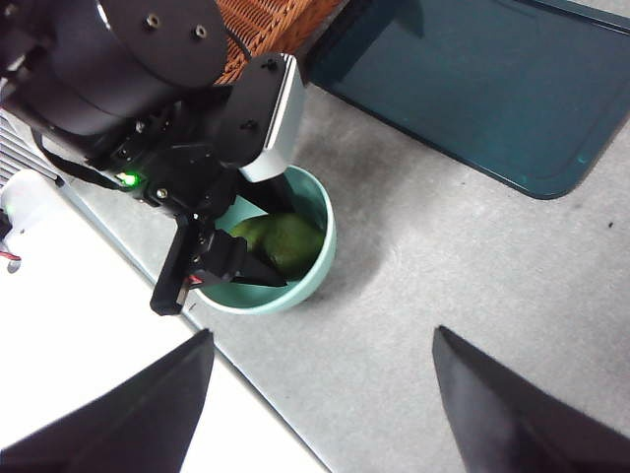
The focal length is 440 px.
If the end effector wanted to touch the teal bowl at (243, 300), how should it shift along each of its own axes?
Left by 0.058 m, down by 0.089 m and forward by 0.180 m.
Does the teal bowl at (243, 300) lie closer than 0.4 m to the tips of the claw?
Yes.
